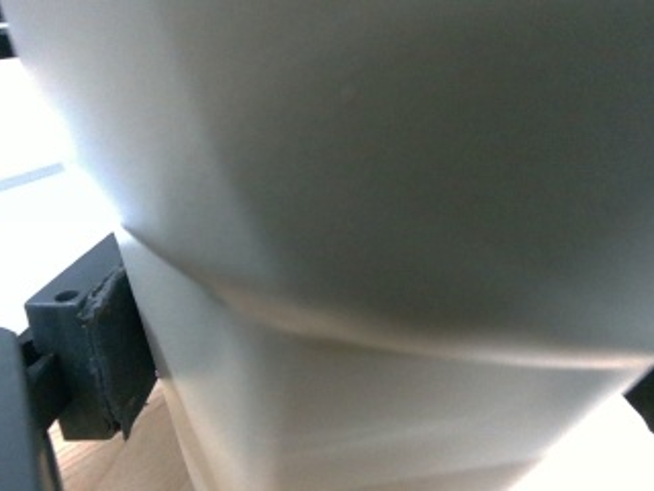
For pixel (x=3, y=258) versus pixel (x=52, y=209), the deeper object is pixel (x=52, y=209).
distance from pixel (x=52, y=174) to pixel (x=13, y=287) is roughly 7.2 centimetres
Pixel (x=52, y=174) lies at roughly 20.3 centimetres from the camera.
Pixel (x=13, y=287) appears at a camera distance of 15.0 centimetres.
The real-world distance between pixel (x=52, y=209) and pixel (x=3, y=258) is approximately 3.1 centimetres.
